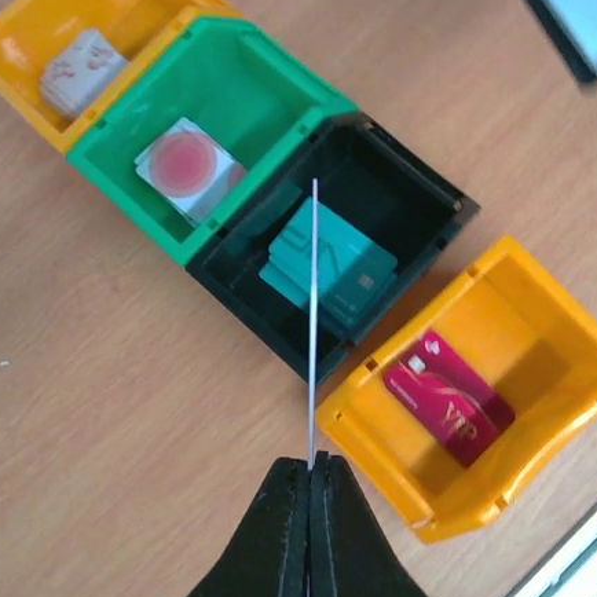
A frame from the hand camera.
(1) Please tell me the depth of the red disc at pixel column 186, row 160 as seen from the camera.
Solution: 414 millimeters
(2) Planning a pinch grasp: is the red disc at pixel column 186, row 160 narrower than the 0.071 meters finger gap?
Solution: yes
